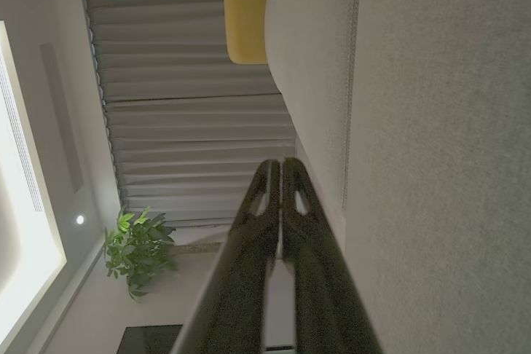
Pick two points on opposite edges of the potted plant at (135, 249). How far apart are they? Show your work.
Physical size: about 68.7 cm
Opposite edges: (107, 275), (165, 224)
Size in pixels = sqrt((165 - 107)^2 + (275 - 224)^2) = 77 px
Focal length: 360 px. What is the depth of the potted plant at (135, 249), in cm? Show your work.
Distance from the camera = focal length * physical size / size in pixels = 360 * 68.7 / 77 = 321.2 cm
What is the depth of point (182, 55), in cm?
360.7
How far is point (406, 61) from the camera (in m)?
0.247
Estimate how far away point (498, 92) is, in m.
0.158
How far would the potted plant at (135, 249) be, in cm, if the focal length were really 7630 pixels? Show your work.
Distance from the camera = focal length * physical size / size in pixels = 7630 * 68.7 / 77 = 6807.5 cm
